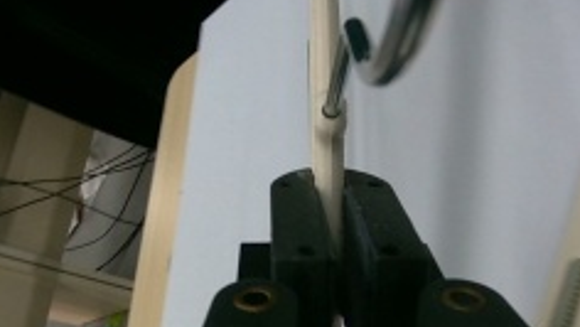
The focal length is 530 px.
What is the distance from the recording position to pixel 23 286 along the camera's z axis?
1445 mm

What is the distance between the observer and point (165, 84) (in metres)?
1.361

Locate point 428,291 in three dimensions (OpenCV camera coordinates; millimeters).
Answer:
(18, 17, 69)

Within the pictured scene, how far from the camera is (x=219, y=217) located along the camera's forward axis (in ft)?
1.278

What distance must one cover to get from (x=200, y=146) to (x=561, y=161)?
29.9cm

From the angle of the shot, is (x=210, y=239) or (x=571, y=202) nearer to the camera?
(x=571, y=202)

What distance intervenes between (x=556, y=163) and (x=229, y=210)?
22.6cm

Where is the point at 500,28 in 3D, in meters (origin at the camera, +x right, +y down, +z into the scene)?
(0.103, -0.066, 0.263)

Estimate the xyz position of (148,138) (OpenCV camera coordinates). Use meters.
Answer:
(-0.391, -0.068, 1.468)

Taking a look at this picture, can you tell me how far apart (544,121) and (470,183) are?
0.040 m

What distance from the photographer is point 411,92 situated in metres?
0.293

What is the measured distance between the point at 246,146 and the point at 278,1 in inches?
5.08

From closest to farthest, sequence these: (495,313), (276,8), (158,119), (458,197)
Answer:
(495,313), (458,197), (276,8), (158,119)

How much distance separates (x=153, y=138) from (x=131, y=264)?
570 mm

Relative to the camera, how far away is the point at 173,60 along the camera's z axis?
134.8cm

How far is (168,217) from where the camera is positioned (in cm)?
49.1

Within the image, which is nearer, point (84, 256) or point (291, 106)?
point (291, 106)

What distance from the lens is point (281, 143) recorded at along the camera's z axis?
36.5cm

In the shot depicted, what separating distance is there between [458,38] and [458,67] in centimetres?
1.8

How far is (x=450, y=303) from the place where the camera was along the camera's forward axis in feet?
0.217

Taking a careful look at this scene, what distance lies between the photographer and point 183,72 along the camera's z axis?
1.932 feet

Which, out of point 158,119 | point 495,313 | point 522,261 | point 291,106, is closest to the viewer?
point 495,313

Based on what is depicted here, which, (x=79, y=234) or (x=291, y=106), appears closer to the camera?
(x=291, y=106)
